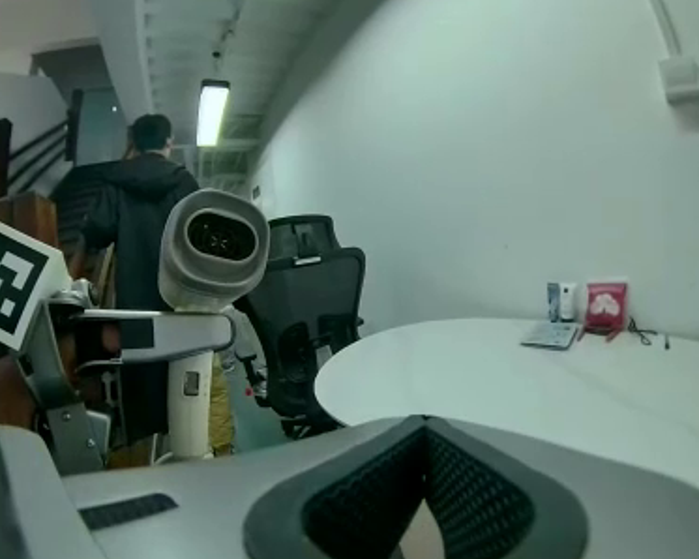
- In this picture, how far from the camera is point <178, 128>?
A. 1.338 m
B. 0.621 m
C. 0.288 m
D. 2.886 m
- D.
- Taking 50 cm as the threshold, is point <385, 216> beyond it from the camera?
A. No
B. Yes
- B.
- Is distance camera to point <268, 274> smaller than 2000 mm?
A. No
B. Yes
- B.
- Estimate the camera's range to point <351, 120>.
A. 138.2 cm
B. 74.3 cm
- A.
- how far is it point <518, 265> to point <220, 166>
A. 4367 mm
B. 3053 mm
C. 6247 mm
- A.
